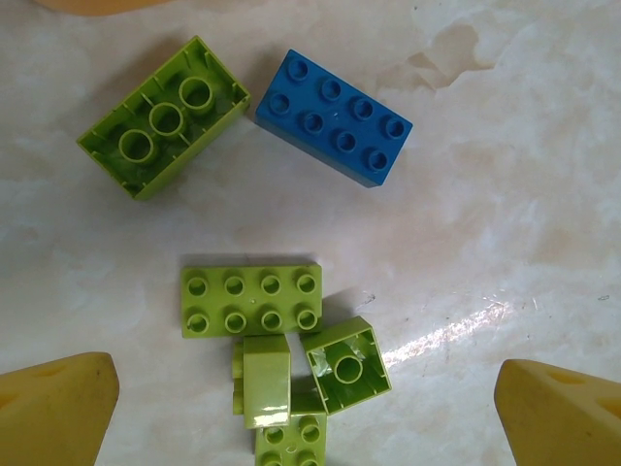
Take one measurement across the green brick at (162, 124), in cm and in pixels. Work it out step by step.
True size: about 6.3 cm
Edges: (109, 173), (225, 68)
Apparent size = sqrt((225 - 109)^2 + (173 - 68)^2) = 156 px
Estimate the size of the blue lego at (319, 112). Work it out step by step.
True size: about 6.2 cm
Edges: (270, 84), (396, 156)
Apparent size = sqrt((396 - 270)^2 + (156 - 84)^2) = 145 px
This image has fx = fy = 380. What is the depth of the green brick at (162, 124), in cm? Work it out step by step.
Distance from the camera = focal length * true size / apparent size = 380 * 6.3 / 156 = 15.3 cm
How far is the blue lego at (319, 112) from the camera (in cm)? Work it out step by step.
Distance from the camera = focal length * true size / apparent size = 380 * 6.2 / 145 = 16.2 cm
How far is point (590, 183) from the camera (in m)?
0.206
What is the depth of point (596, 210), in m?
0.208
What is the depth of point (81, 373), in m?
0.080
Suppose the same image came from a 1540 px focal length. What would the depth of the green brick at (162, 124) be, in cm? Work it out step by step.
Distance from the camera = focal length * true size / apparent size = 1540 * 6.3 / 156 = 62.2 cm
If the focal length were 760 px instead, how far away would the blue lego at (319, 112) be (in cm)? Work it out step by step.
Distance from the camera = focal length * true size / apparent size = 760 * 6.2 / 145 = 32.5 cm
